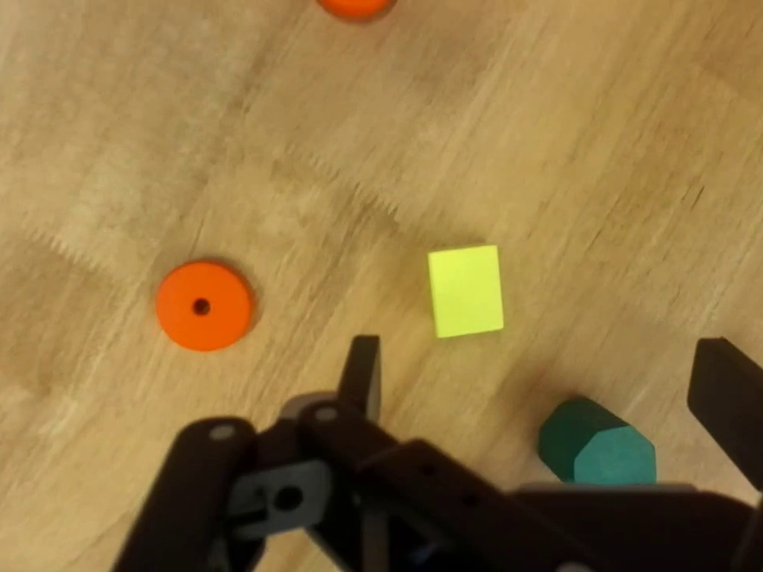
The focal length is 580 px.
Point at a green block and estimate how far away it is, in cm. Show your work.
Position in the image: (598, 445)
Endpoints: (538, 441), (649, 441)
Apparent size = 649 − 538 = 111 px
Actual size ≈ 4.9 cm
Depth = focal length × actual size / apparent size = 580 × 4.9 / 111 = 25.6 cm
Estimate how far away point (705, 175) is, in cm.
27.5
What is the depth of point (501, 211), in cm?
26.0
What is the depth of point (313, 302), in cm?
25.0
